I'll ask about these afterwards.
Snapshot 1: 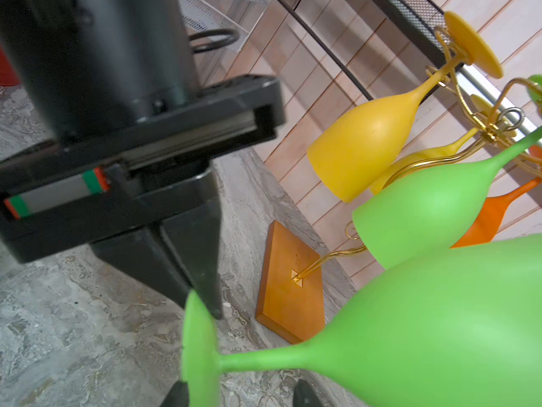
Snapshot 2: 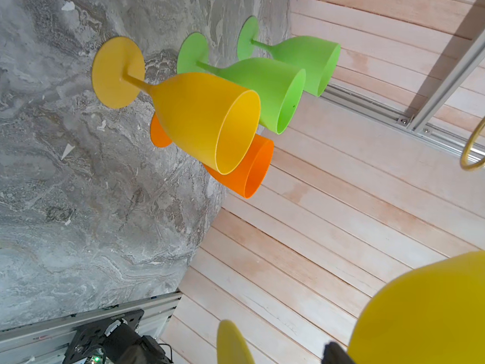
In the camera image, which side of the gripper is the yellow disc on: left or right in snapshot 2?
left
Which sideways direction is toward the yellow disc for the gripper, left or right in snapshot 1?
right
